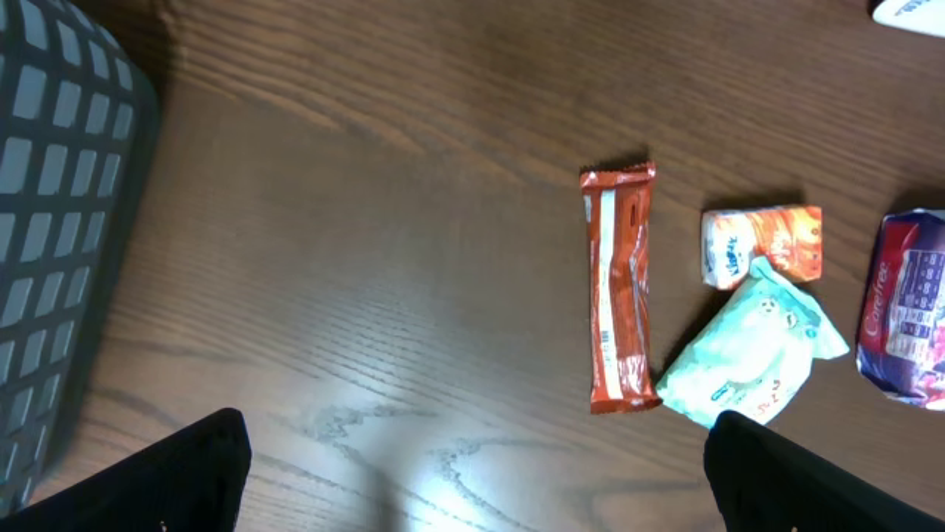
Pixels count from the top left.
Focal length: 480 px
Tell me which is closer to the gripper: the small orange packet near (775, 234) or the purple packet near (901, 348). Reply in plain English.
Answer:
That would be the small orange packet.
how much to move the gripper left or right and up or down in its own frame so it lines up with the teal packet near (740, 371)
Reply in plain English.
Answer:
In the tool frame, pointing the fingers straight at the teal packet near (740, 371) calls for a shift of 18.2 cm to the right and 13.6 cm down.
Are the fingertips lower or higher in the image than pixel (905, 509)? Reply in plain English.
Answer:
In the image, the fingertips appear higher than pixel (905, 509).
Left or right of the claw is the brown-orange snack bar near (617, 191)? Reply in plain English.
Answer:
Pretty sure it's right.
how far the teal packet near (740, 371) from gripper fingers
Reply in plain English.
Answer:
It's 29.7 cm.
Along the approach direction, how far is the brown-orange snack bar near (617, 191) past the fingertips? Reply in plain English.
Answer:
Approx. 25.5 cm.
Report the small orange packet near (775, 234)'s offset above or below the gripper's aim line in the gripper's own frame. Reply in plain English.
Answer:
In the tool frame, the vertical correction needed to align with the small orange packet near (775, 234) is 5.1 cm down.
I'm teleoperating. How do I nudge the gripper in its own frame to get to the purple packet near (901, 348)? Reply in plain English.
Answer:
The TCP reaches the purple packet near (901, 348) after a tool-frame translation of 28.8 cm to the right, 11.8 cm down and 19.4 cm forward.
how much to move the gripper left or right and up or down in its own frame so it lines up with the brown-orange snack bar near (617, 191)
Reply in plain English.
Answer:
Shift 10.0 cm to the right and 2.8 cm down.
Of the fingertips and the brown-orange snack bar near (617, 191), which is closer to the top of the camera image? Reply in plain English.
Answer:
The brown-orange snack bar near (617, 191) is nearer the top of the camera image than the fingertips.
